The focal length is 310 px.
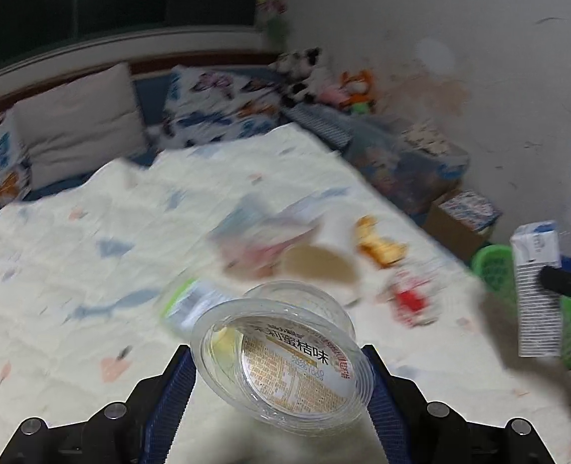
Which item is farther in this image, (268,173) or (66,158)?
(66,158)

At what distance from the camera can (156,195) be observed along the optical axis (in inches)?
16.35

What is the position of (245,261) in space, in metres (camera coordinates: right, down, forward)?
(-0.035, 0.026, 0.269)

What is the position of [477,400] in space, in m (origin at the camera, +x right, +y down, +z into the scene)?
(0.175, 0.142, 0.205)

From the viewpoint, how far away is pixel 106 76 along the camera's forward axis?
1.122 m

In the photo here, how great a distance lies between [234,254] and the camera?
0.853 feet

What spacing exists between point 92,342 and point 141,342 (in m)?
0.047

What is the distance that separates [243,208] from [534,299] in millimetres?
251

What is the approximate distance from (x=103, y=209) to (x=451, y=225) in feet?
3.091

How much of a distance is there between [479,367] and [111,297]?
36.6cm

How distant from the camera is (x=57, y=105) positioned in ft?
3.389

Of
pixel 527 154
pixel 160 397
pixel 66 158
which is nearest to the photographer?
pixel 160 397

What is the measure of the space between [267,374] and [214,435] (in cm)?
10.6

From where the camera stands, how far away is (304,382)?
109mm

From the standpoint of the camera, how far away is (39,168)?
1.071m

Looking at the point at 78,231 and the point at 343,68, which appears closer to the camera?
the point at 78,231

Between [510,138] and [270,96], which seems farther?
[270,96]

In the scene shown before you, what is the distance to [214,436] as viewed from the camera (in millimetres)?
174

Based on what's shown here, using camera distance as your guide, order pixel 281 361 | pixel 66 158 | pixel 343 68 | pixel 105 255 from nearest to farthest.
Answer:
pixel 281 361
pixel 105 255
pixel 66 158
pixel 343 68

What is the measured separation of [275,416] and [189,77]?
1560mm

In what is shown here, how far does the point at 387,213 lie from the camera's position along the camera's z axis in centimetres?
43.5

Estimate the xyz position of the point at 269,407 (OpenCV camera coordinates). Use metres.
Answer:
(-0.006, 0.074, 0.116)

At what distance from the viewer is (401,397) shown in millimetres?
75
